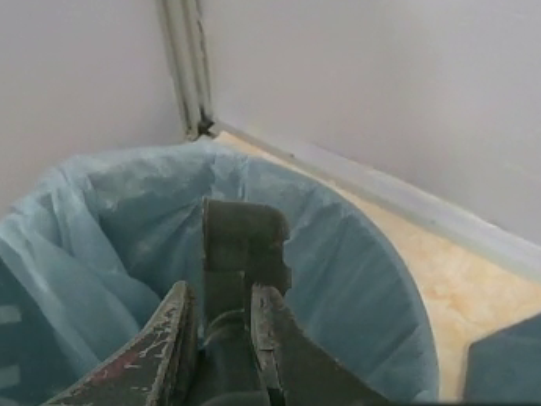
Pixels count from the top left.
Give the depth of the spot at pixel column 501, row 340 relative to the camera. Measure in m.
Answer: I'd say 0.536 m.
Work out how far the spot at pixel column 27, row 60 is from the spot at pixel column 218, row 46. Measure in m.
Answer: I'd say 0.231 m.
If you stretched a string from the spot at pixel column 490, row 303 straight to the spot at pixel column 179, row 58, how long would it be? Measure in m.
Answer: Roughly 0.434 m in a straight line.
